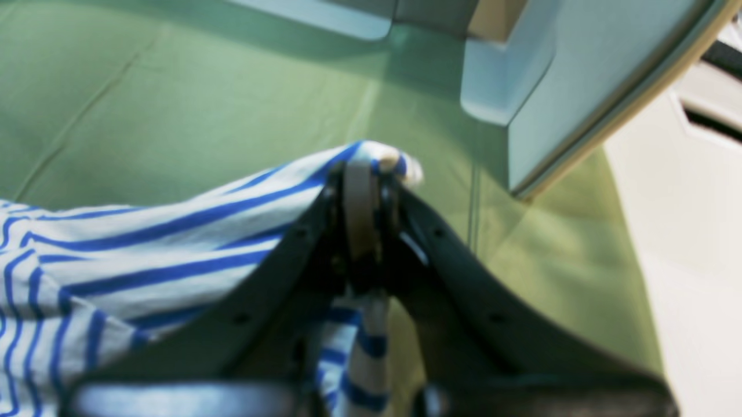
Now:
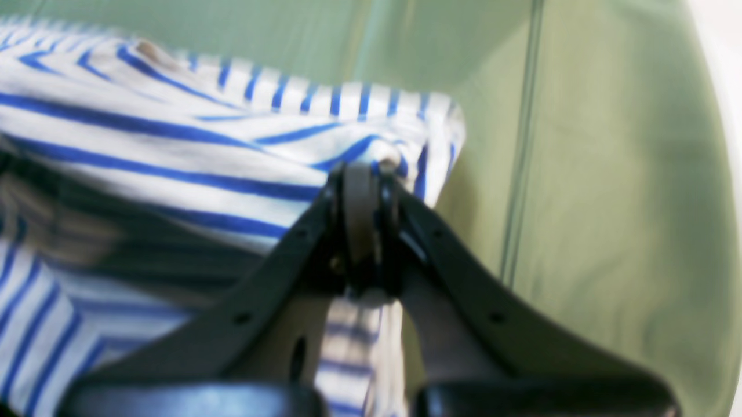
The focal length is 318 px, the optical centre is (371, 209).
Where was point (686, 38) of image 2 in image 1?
[629, 306]
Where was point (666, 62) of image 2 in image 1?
[612, 343]
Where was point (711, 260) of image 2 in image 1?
out of view
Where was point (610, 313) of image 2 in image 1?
out of view
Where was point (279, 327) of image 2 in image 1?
on the gripper
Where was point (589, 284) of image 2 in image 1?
out of view
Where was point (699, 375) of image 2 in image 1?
out of view
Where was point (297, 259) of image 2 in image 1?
on the gripper
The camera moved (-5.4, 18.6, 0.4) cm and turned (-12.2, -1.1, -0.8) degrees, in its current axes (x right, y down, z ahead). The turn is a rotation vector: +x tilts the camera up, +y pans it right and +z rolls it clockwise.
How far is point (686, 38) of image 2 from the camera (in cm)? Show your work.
In image 1: (629, 306)
Lens distortion: small
Without the rotation = (629, 306) rotated by (12.2, 1.1, 0.8) degrees = (627, 240)
Shift in y = 240 - 38 = 202 px
Pixels from centre = 240 - 209 = 31 px
Depth = (focal length · move down - pixels from centre · move ahead) / shift = (318 · 18.6 - 31 · 0.4) / 202 = (5914.8 - 12.4) / 202 = 5902.4 / 202 = 29.2 cm
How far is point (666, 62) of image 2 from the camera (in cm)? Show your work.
In image 1: (612, 343)
Lens distortion: small
Without the rotation = (612, 343) rotated by (12.2, 1.1, 0.8) degrees = (604, 273)
Shift in y = 273 - 62 = 211 px
Pixels from centre = 273 - 209 = 64 px
Depth = (focal length · move down - pixels from centre · move ahead) / shift = (318 · 18.6 - 64 · 0.4) / 211 = (5914.8 - 25.6) / 211 = 5889.2 / 211 = 27.9 cm
